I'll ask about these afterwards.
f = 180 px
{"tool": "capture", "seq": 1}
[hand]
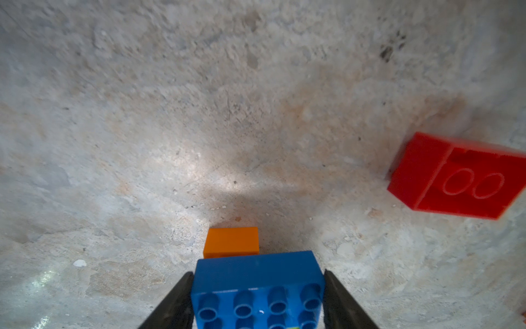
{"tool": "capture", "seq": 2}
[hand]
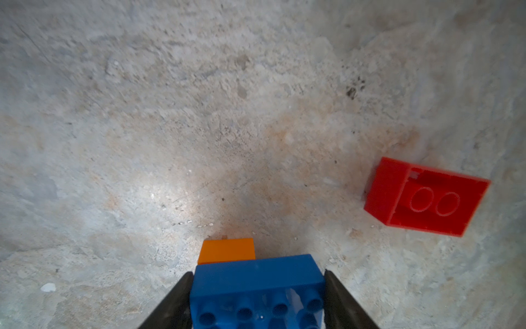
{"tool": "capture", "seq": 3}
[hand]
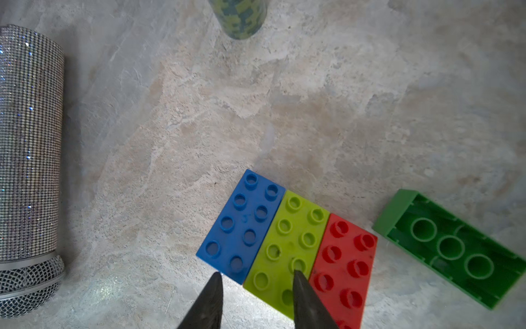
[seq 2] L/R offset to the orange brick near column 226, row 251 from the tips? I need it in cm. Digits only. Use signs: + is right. -1.6
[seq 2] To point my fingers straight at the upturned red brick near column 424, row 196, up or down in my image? up
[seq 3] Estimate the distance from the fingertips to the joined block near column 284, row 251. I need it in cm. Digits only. 2.2
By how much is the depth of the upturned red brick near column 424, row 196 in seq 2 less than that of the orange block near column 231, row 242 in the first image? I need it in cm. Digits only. 2.4
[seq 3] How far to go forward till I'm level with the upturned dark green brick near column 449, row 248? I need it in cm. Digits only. 1.2
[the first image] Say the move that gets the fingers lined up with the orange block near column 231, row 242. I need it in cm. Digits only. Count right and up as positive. -1.5, +0.5
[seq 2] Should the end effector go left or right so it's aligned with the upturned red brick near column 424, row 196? right
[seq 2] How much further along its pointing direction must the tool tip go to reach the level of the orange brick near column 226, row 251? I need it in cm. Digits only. 0.9
